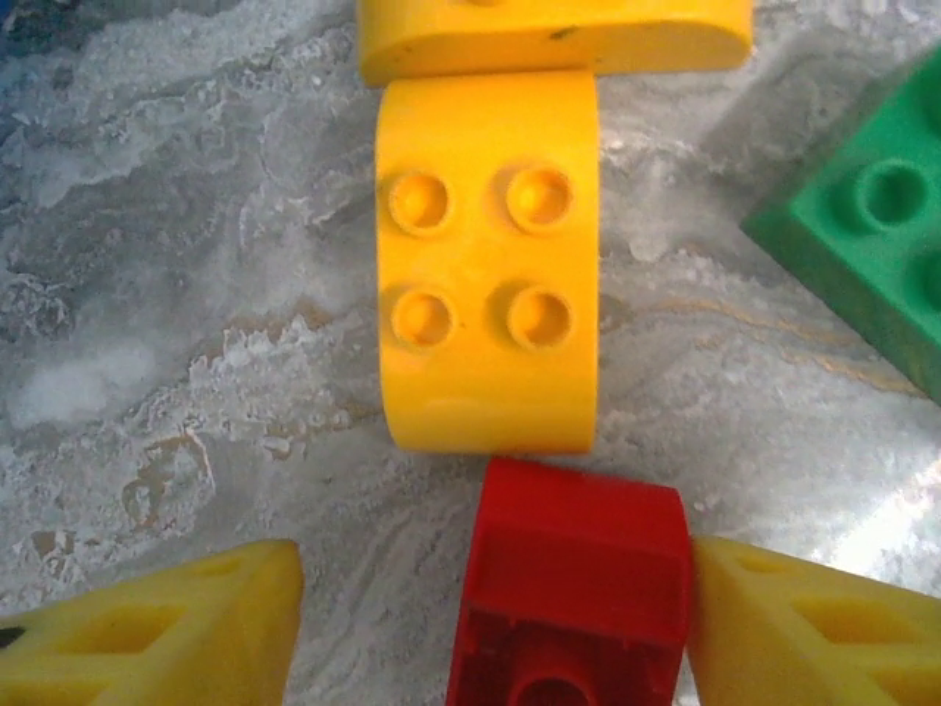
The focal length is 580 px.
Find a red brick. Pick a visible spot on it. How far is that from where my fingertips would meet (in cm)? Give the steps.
Where the fingertips would meet: pixel (485, 571), depth: about 9.3 cm
Red brick: pixel (574, 589), depth: about 8.5 cm
Forward = object depth - fingertip depth = 8.5 - 9.3 = -0.8 cm
Right of the fingertips: about 1.3 cm
Down from the fingertips: about 0.0 cm
Total distance = sqrt(forward^2 + right^2 + down^2) = sqrt((-0.8)^2 + 1.3^2 + 0.0^2) = 1.5 cm
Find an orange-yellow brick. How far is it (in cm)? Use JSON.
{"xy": [488, 265], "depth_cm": 8.1}
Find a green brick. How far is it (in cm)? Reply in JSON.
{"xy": [868, 236], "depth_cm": 7.6}
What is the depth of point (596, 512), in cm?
8.9
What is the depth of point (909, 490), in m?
0.096
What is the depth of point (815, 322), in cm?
9.6
